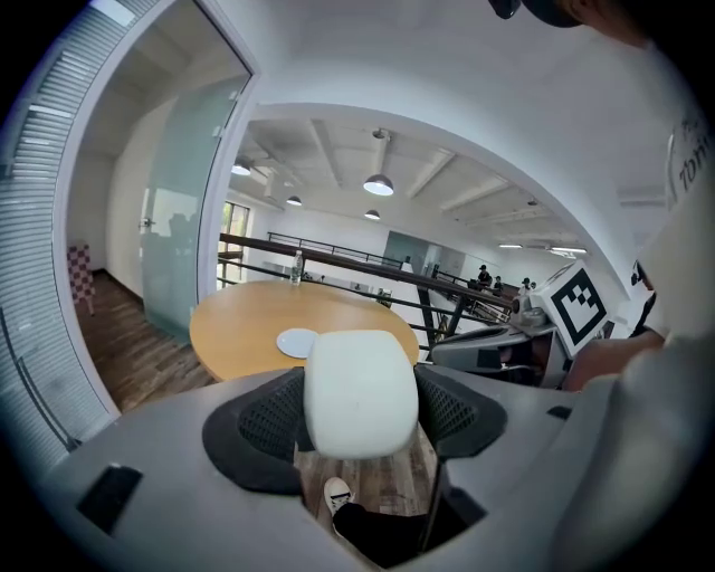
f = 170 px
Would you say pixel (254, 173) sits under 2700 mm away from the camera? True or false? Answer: False
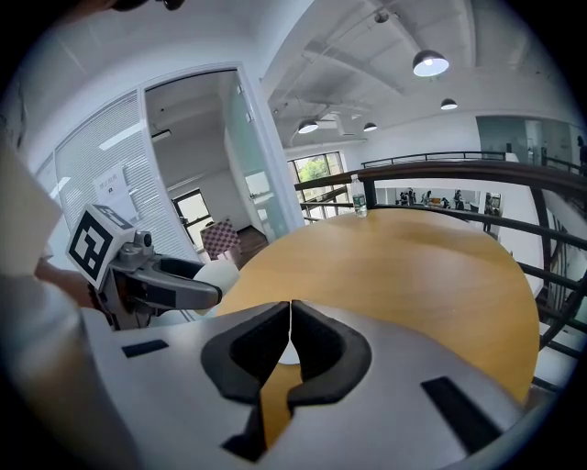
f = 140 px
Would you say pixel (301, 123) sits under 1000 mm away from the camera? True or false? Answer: False
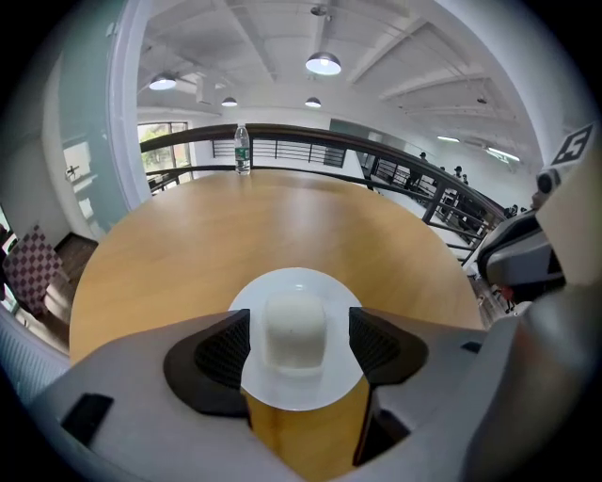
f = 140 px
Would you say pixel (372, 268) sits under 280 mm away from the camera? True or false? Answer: True
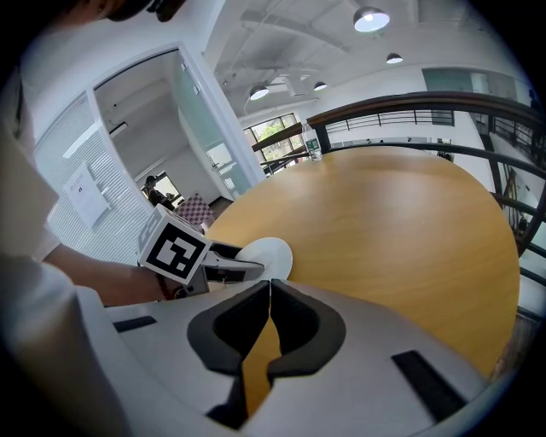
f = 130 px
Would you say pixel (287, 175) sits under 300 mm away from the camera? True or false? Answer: False
